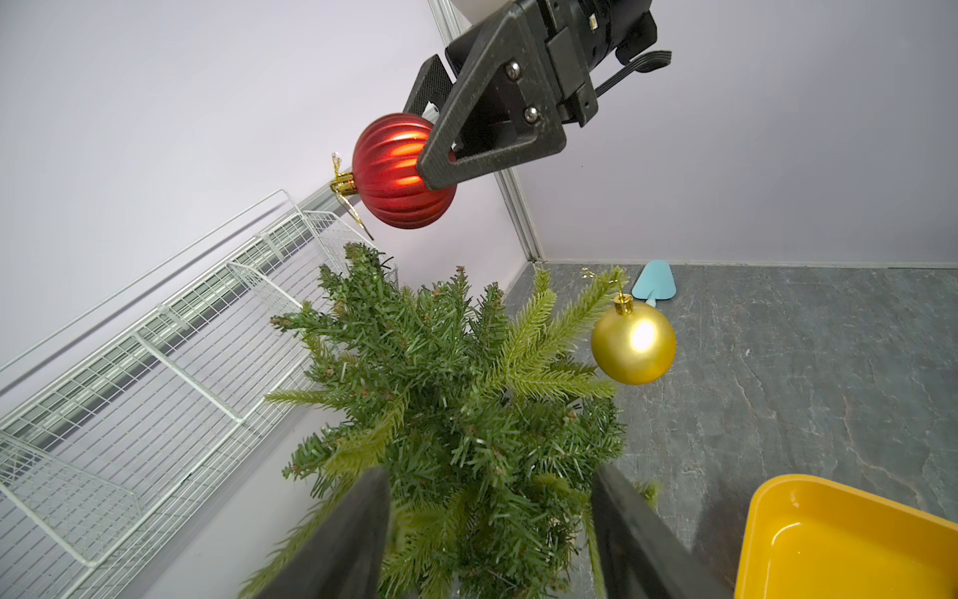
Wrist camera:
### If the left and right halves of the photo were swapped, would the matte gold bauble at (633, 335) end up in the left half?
yes

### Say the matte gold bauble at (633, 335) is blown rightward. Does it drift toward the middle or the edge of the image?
the edge

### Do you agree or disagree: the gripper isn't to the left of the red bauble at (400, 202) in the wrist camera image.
agree

